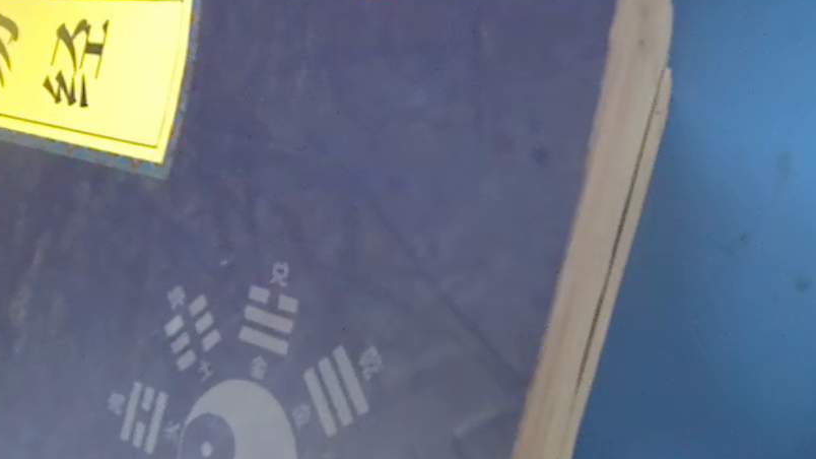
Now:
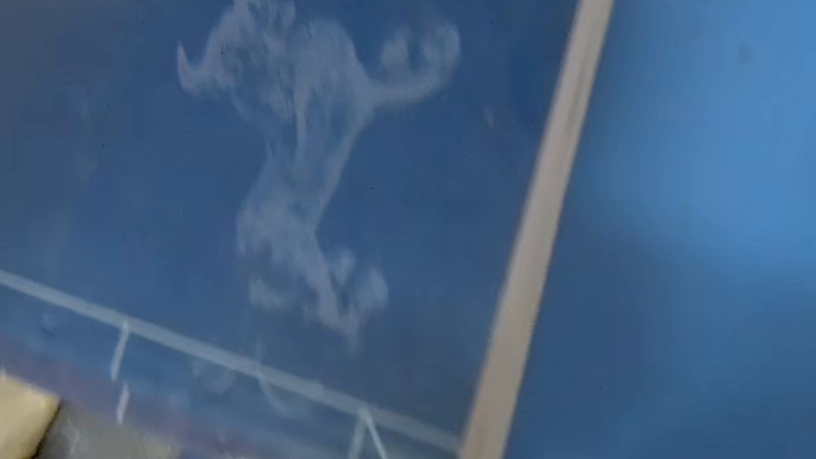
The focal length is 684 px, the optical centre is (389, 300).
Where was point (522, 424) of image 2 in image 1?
out of view
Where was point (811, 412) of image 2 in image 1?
out of view
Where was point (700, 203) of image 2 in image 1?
out of view
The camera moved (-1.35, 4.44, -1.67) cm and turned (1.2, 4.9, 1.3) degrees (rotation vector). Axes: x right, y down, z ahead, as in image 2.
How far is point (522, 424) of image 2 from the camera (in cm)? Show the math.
Same point in image 1: out of view, so can't triangulate
Depth by eye ≈ 13.0 cm
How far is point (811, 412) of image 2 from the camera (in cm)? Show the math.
Same point in image 1: out of view, so can't triangulate
Depth by eye ≈ 11.5 cm
